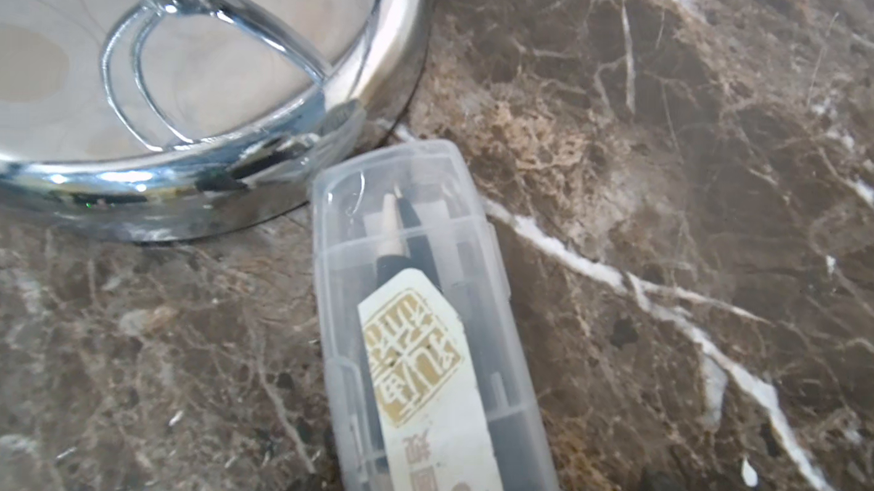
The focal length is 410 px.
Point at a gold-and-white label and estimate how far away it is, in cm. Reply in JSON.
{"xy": [444, 472], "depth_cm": 8.8}
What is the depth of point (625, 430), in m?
0.114
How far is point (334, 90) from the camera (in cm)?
10.8
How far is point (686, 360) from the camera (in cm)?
12.2
